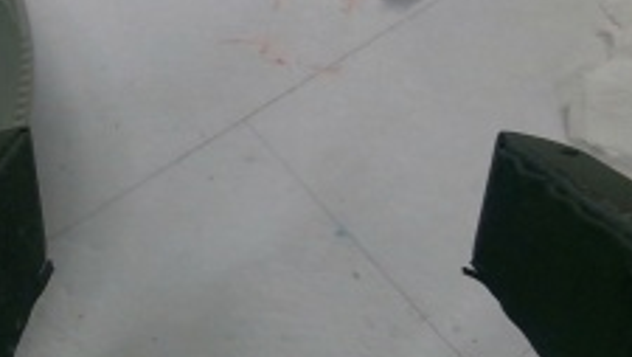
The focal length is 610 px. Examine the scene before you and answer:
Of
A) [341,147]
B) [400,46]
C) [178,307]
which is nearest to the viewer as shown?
[178,307]

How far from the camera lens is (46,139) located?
0.163 metres

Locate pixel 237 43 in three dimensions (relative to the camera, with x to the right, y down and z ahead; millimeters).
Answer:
(-25, -41, 188)

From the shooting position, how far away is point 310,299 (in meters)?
0.151

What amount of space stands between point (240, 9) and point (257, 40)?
13mm

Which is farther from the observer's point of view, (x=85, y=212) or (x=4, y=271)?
(x=85, y=212)

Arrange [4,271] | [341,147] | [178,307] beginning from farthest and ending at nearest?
1. [341,147]
2. [178,307]
3. [4,271]

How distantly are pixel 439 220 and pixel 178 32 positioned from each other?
9.6 cm

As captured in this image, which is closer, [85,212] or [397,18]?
[85,212]

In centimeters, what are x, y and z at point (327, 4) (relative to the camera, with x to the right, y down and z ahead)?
(0.3, -5.5, 20.0)

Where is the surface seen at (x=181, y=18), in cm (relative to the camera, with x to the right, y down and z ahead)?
(-4.2, -5.0, 19.0)

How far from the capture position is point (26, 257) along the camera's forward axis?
92 millimetres

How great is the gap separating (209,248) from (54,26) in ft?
0.293

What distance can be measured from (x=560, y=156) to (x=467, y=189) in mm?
75

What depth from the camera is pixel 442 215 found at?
0.550ft

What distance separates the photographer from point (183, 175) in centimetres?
16.4

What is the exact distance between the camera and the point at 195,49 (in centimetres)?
18.5

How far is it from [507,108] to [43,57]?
0.452ft

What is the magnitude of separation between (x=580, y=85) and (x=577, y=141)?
1.9 cm

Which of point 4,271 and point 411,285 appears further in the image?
point 411,285

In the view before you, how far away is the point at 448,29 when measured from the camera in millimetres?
201

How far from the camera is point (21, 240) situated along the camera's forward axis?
8.9 centimetres

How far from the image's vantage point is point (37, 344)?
136mm
